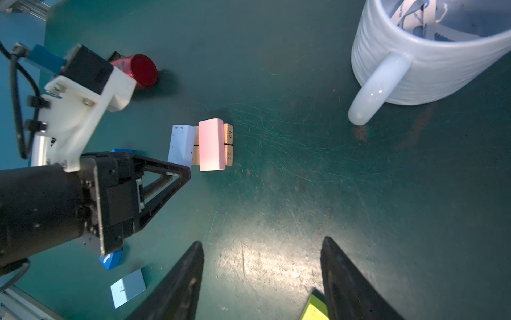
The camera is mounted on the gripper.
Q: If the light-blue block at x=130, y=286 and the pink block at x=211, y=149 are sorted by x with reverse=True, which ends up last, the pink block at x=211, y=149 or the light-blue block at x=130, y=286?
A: the light-blue block
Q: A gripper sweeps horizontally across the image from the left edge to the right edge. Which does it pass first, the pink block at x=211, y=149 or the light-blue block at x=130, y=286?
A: the light-blue block
